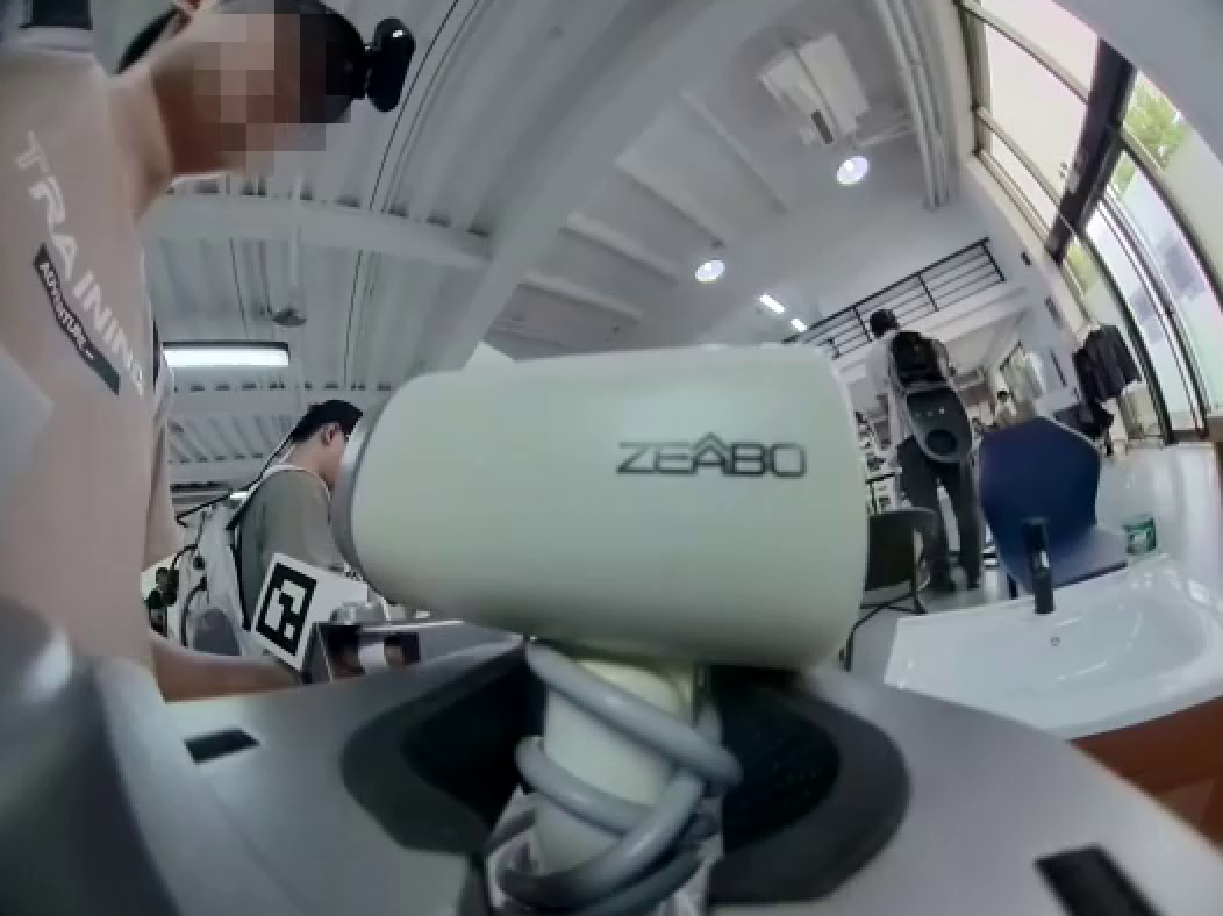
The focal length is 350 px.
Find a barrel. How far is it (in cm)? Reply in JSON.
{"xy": [612, 491], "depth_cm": 6.3}
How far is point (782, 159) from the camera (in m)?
4.184
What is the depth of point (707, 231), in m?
5.751
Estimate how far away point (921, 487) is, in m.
1.635
